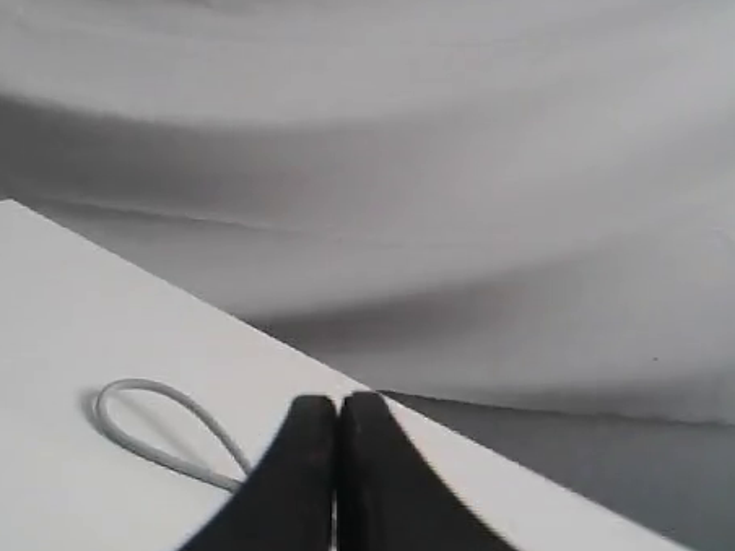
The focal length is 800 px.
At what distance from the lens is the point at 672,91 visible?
0.889 m

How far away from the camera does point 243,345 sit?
0.705 meters

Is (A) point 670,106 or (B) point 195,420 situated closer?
(B) point 195,420

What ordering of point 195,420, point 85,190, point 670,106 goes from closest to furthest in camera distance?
point 195,420, point 670,106, point 85,190

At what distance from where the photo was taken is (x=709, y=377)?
966 millimetres

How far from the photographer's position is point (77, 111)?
0.991 m

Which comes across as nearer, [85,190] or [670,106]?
[670,106]

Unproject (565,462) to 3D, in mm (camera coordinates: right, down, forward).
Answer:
(247, 234, 1019)

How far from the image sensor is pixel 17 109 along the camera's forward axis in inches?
39.46

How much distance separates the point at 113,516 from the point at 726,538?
2.708ft

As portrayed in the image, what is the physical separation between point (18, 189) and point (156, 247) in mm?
197

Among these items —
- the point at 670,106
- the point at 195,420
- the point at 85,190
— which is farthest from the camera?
the point at 85,190

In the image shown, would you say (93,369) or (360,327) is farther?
(360,327)

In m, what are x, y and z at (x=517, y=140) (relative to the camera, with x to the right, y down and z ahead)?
(0.172, -0.155, 0.927)

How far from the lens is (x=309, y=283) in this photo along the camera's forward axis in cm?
102.0

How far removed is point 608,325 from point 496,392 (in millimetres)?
159

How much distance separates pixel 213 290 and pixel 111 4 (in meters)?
0.375

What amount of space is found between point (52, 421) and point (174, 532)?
0.368 ft

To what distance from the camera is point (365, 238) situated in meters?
0.990

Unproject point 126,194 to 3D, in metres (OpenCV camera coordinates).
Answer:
(-0.312, -0.105, 1.024)

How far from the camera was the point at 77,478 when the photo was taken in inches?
18.31

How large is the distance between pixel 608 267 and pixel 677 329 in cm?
10.8

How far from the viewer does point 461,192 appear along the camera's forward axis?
95.2 centimetres
